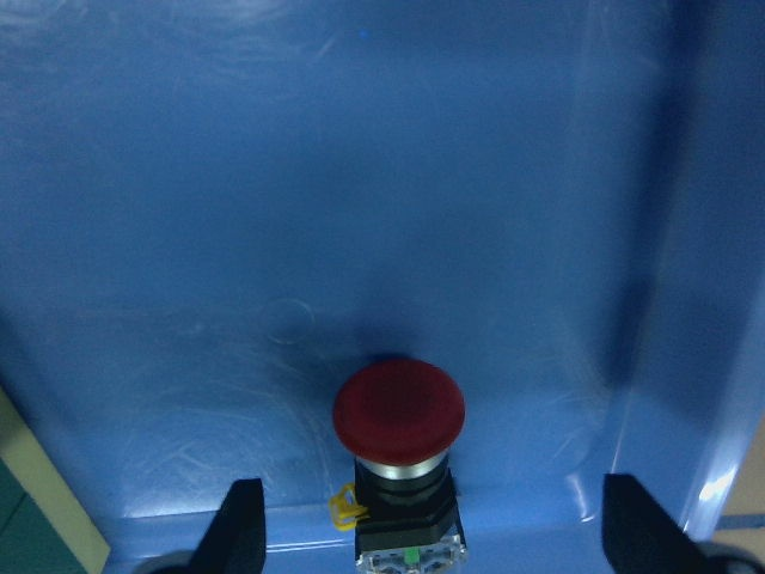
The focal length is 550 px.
What left-right and up-down translation of the end effector aligns it with the red cap seen at column 399, row 409, leaving depth alone?
left 0.8 centimeters, up 2.3 centimeters
What's the camera depth reading for the red cap seen at column 399, row 409?
16.0 centimeters
